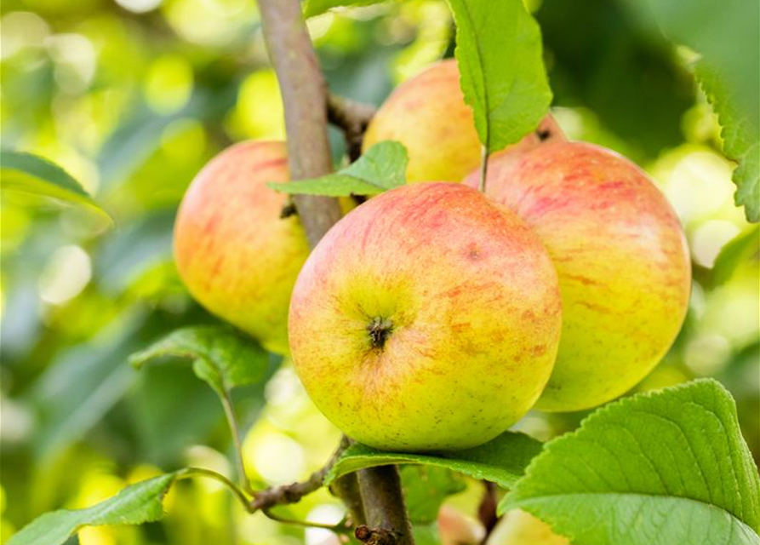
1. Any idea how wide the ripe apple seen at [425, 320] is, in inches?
Just about 2.7 in.
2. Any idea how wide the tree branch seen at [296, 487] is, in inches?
Just about 0.2 in.
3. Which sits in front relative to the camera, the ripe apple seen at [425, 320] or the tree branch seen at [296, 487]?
That would be the ripe apple.
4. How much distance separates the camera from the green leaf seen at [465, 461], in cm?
Around 40.6 cm.
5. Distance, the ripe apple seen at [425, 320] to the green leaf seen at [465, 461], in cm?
Estimated: 4.0 cm.
